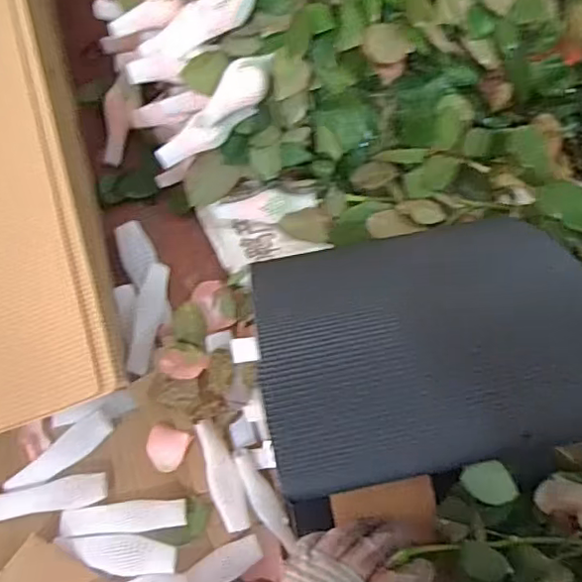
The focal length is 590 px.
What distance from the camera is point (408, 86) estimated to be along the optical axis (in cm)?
52.8

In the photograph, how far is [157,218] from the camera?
57.4 cm

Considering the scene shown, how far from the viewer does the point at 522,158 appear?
1.564ft

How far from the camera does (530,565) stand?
1.299ft

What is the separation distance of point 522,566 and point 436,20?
439 millimetres

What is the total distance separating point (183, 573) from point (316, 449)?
19.5 cm

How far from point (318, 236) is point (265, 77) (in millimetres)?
148

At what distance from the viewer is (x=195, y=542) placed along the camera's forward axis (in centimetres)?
47.3

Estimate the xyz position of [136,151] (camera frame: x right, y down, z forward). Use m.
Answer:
(-0.155, -0.141, 0.600)

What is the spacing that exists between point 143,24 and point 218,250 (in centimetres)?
20.8

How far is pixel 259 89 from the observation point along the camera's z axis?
1.649ft

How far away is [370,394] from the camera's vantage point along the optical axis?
0.364 meters

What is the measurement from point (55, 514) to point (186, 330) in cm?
18.1

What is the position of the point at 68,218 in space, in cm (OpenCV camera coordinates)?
(-15.3, -5.0, 41.2)

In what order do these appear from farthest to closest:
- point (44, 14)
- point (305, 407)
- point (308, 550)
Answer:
point (44, 14) > point (308, 550) > point (305, 407)

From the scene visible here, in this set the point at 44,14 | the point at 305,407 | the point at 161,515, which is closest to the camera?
the point at 305,407

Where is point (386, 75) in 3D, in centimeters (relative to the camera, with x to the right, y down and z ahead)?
(7.9, -17.9, 49.3)

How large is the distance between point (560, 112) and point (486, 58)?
0.306 feet

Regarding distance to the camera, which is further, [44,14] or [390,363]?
[44,14]

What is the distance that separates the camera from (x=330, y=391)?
35.8 centimetres

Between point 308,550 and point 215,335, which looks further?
point 215,335

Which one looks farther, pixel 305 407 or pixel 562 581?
pixel 562 581

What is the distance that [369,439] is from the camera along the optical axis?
0.359 metres
